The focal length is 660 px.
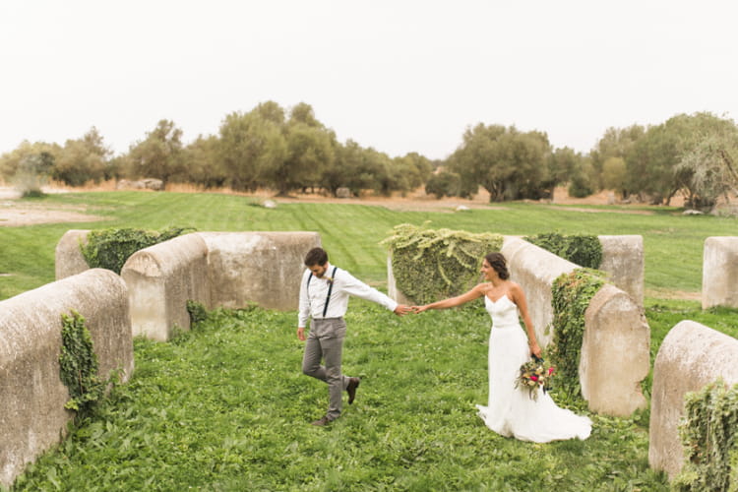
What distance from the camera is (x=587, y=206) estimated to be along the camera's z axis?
51.6 metres

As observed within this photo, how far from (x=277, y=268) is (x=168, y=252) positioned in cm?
259

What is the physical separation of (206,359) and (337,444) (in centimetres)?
307

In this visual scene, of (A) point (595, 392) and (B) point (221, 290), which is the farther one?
(B) point (221, 290)

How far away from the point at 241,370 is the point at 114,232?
5.16 meters

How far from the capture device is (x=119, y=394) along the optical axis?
6680mm

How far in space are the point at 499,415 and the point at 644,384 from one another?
1.78 metres

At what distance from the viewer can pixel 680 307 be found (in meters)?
13.1

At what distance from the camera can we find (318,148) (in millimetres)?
47531

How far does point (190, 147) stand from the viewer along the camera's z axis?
5591 centimetres

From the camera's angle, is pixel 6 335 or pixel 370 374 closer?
pixel 6 335

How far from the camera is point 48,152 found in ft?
169

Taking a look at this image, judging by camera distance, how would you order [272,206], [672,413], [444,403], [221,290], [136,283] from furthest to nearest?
[272,206]
[221,290]
[136,283]
[444,403]
[672,413]

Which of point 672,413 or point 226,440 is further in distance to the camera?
point 226,440

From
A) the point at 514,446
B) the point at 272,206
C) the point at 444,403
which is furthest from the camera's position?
the point at 272,206

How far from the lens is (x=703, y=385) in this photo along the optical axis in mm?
4367

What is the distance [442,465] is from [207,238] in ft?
24.6

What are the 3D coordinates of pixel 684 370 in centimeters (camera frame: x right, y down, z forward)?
(223, 88, 467)

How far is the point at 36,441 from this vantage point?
5074 millimetres

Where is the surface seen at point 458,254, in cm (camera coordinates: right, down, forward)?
(162, 15, 1202)

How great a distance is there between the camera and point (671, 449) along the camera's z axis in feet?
15.8

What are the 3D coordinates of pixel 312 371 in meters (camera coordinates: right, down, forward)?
(-0.57, 1.26, 6.64)

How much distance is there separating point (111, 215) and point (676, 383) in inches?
1139
